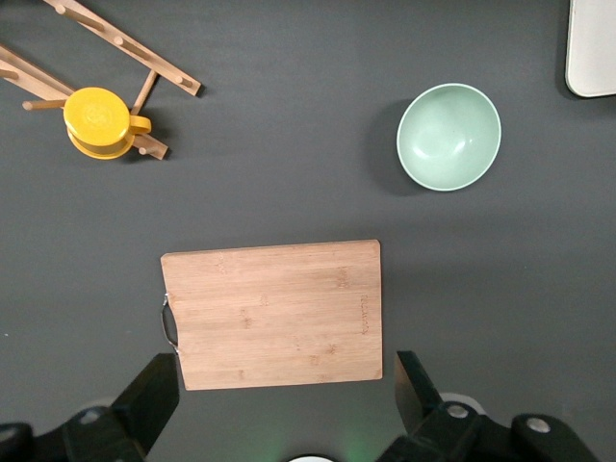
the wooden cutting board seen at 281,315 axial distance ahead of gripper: 0.41 metres
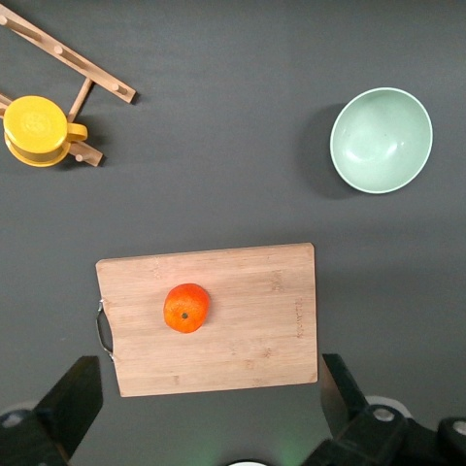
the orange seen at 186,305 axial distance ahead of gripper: 0.36 metres
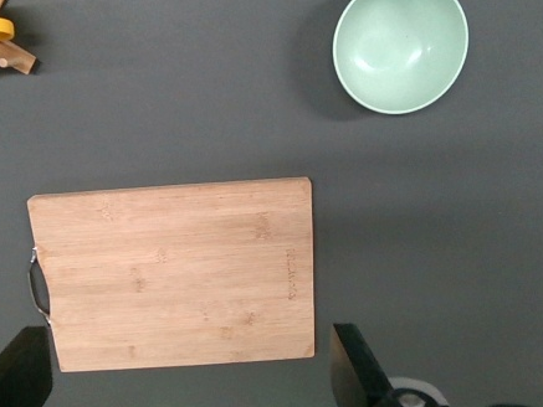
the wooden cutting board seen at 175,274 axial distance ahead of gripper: 0.41 metres
